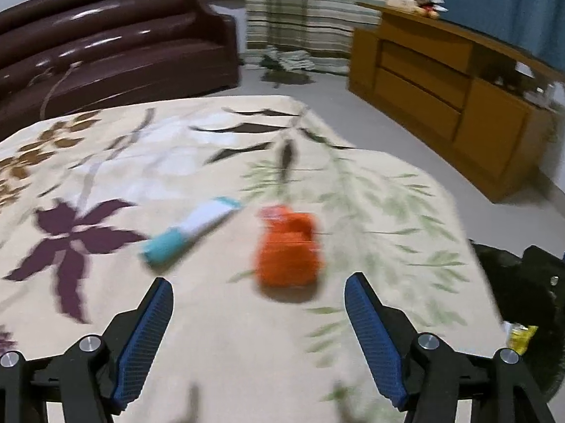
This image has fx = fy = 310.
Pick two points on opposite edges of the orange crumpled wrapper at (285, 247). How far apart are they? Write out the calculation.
True size ~ 3.7 cm
Endpoints: (258, 247), (318, 247)
Size in pixels = 318 - 258 = 60 px
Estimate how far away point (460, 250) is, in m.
0.203
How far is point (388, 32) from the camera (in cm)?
141.2
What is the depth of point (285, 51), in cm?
213.7
